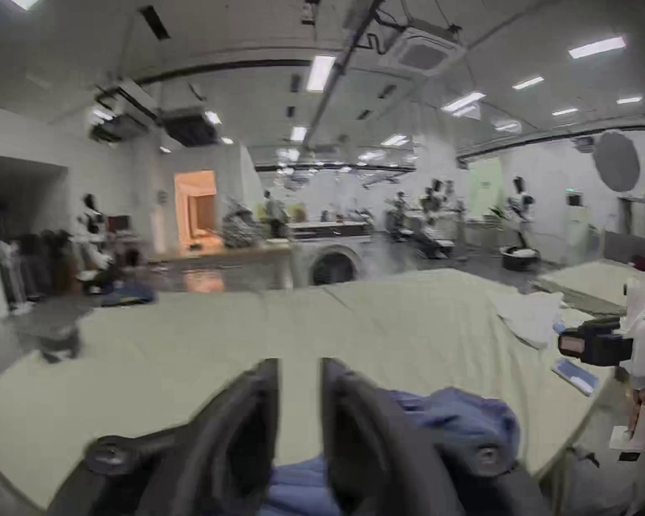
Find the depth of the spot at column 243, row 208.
Approximately 161.8cm.
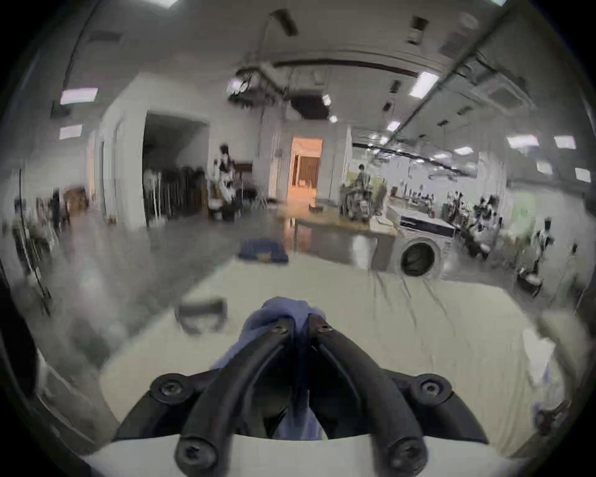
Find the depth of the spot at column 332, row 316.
Approximately 65.0cm.
